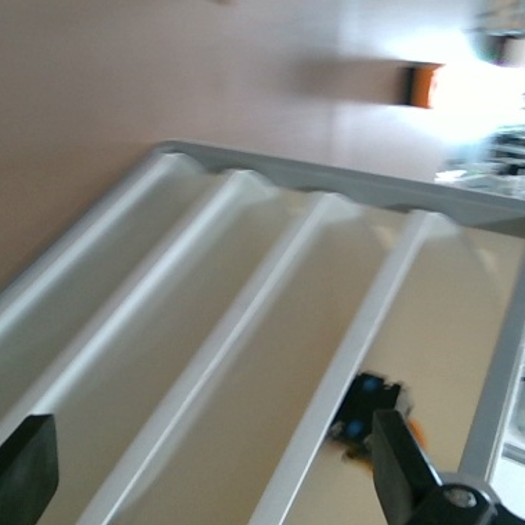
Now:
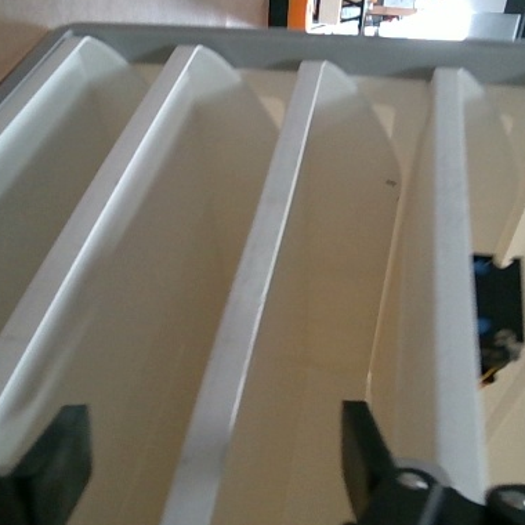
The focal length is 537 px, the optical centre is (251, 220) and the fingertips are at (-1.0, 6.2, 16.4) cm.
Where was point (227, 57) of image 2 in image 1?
[270, 177]
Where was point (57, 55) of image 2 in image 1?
[146, 168]
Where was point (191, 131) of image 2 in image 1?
[236, 230]
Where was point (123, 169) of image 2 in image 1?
[159, 263]
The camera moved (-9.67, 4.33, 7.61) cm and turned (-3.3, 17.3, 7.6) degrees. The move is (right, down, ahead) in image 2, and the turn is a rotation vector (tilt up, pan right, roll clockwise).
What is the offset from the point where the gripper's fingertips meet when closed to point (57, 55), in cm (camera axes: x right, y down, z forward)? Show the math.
Same point in image 1: (146, 168)
Lens distortion: small
With the camera's turn undone = (146, 168) rotated by (3.3, -17.3, -7.6) degrees = (-49, 156)
Parallax in x = -49 − 57 = -106 px
Pixels from centre = -49 − 251 = -300 px
Depth = (focal length × move right − pixels from centre × move ahead) / parallax = (537 × (-9.67) − (-300) × 7.61) / (-106) = (-5192.79 − (-2283)) / (-106) = -2909.79 / (-106) = 27.5 cm
Right of the camera = (x − centre x) × depth / focal length = (57 − 251) × 27.5 / 537 = -9.9 cm
Down from the camera = (y − centre y) × depth / focal length = (55 − 220) × 27.5 / 537 = -8.4 cm
From the fingertips = (right, down, depth) − fingertips = (-9.9, -8.4, 27.5) − (-1.0, 6.2, 16.4) = (-8.9, -14.6, 11.1) cm
Is that point where the fingertips would close? no
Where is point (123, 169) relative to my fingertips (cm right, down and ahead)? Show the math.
Same point in image 1: (159, 263)
Lens distortion: small
With the camera's turn undone = (159, 263) rotated by (3.3, -17.3, -7.6) degrees = (-16, 259)
Parallax in x = -16 − 123 = -139 px
Pixels from centre = -16 − 251 = -267 px
Depth = (focal length × move right − pixels from centre × move ahead) / parallax = (537 × (-9.67) − (-267) × 7.61) / (-139) = (-5192.79 − (-2031.87)) / (-139) = -3160.92 / (-139) = 22.7 cm
Right of the camera = (x − centre x) × depth / focal length = (123 − 251) × 22.7 / 537 = -5.4 cm
Down from the camera = (y − centre y) × depth / focal length = (169 − 220) × 22.7 / 537 = -2.2 cm
From the fingertips = (right, down, depth) − fingertips = (-5.4, -2.2, 22.7) − (-1.0, 6.2, 16.4) = (-4.4, -8.4, 6.3) cm
Is that point where the fingertips would close? no
